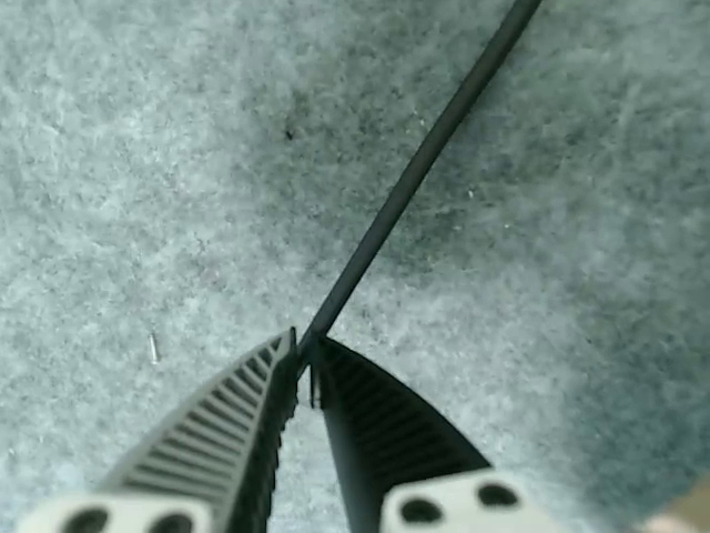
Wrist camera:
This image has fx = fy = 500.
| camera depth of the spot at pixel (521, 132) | 116 mm |
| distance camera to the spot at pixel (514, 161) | 118 mm |
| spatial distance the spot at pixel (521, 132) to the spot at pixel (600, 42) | 23 mm |
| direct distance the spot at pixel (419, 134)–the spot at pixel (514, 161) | 23 mm |
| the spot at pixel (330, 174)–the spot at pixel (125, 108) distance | 53 mm |
